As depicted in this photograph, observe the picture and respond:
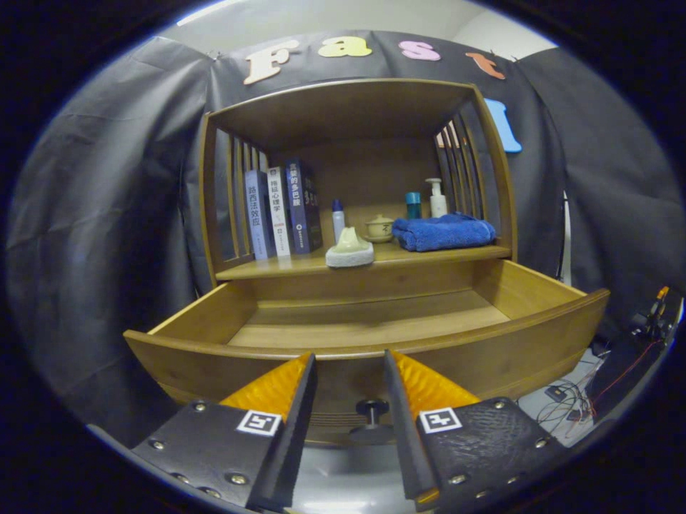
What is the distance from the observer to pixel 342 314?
457mm

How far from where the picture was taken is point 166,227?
2.153 feet

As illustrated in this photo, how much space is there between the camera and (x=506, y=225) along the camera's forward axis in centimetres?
34.3

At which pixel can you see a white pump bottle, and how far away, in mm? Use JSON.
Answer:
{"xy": [437, 198], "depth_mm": 587}

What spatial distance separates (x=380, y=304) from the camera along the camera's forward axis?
1.581 ft

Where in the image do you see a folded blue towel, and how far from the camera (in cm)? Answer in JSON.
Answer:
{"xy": [442, 232], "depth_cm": 38.8}

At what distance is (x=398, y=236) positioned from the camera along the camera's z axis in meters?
0.492

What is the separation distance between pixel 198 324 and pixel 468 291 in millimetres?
538

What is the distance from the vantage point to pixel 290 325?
428 millimetres

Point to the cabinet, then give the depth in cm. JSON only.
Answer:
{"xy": [355, 178], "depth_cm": 69.1}

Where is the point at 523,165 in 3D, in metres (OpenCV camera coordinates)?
(0.701, -0.430, 0.645)

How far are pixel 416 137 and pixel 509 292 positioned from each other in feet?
1.983

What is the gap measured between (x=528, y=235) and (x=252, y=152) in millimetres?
1041

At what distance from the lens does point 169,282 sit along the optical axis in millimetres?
665

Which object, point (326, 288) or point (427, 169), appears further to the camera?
point (427, 169)

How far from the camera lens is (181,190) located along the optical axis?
2.306ft

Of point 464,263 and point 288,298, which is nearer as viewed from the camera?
point 464,263

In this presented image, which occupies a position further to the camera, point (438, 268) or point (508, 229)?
point (438, 268)

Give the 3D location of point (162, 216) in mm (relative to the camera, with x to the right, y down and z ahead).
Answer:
(-640, -172, 634)

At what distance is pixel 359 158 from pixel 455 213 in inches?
14.14

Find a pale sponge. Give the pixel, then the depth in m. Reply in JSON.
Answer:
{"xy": [349, 251], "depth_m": 0.350}

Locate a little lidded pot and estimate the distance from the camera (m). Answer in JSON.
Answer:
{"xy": [379, 227], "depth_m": 0.588}

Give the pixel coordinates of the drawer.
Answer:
(391, 343)
